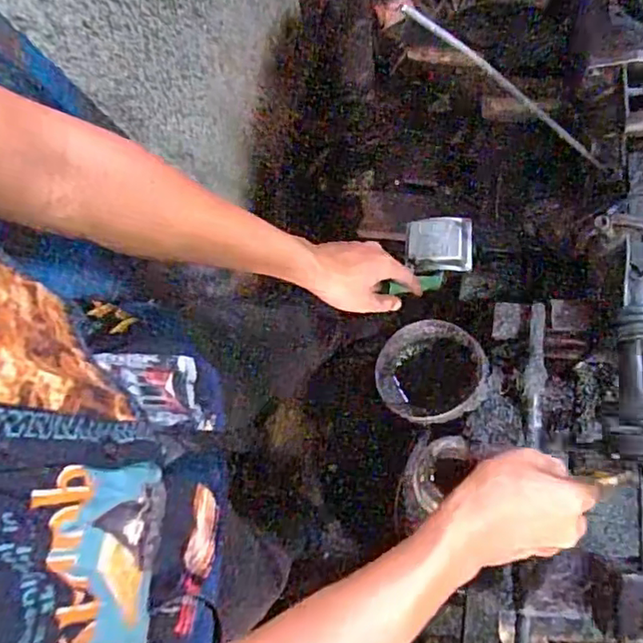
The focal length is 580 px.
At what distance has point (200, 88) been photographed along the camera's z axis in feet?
3.711

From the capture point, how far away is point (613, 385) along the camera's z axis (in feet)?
1.818

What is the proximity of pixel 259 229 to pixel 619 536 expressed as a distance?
1.456 ft

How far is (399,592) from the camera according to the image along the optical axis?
0.385 metres

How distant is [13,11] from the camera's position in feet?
2.464

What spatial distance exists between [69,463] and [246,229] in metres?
0.239

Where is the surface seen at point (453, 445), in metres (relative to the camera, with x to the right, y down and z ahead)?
(0.156, 0.135, 0.654)

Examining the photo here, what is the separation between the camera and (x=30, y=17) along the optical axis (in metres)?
0.771

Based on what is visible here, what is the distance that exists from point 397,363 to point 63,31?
0.628 metres

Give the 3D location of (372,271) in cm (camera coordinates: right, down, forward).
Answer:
(5.7, -5.4, 58.9)

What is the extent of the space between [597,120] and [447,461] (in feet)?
1.388

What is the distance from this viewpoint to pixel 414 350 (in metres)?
0.693

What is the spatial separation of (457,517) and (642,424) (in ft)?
0.795

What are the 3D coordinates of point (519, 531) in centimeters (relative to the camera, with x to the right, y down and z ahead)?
(14.5, 14.7, 41.1)

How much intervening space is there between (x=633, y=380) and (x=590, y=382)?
0.046m

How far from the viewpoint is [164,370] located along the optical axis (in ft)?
1.820

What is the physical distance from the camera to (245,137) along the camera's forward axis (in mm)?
1326

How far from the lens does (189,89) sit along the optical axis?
3.617ft
